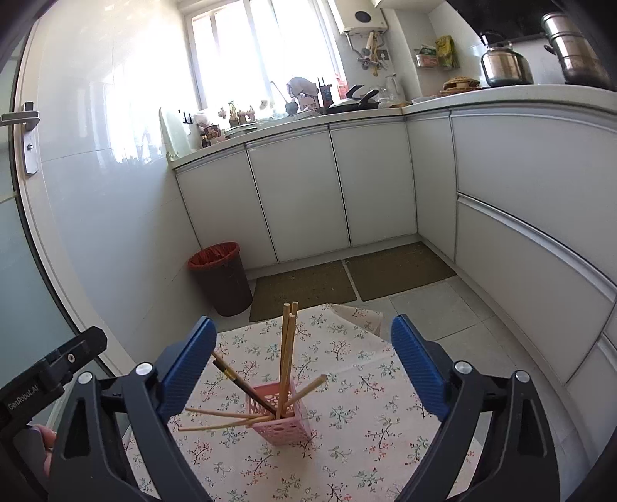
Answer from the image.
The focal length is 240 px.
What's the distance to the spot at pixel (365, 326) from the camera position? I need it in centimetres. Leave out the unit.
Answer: 60.5
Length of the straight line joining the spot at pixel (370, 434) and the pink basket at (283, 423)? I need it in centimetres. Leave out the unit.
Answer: 15.0
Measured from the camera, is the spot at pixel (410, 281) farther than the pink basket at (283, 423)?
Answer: yes
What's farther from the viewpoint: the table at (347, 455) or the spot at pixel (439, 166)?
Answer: spot at pixel (439, 166)
